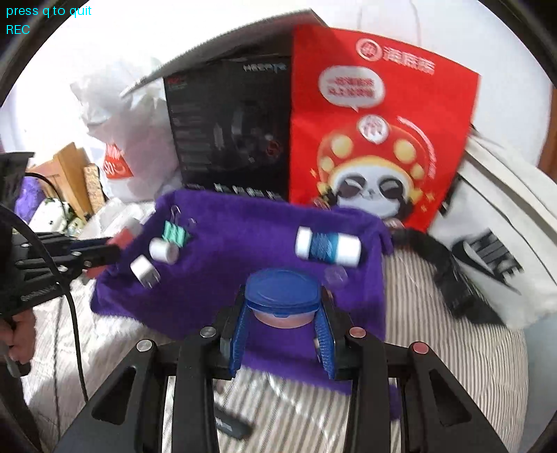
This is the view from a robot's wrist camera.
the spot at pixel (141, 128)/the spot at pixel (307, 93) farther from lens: the spot at pixel (141, 128)
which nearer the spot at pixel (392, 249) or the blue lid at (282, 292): the blue lid at (282, 292)
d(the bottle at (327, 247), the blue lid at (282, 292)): 15.5 centimetres
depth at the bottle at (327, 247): 24.5 centimetres
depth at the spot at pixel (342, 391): 15.2 centimetres
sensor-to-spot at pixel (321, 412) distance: 14.7 centimetres
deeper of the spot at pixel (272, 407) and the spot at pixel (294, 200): the spot at pixel (294, 200)
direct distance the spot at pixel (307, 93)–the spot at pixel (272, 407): 33.2 centimetres
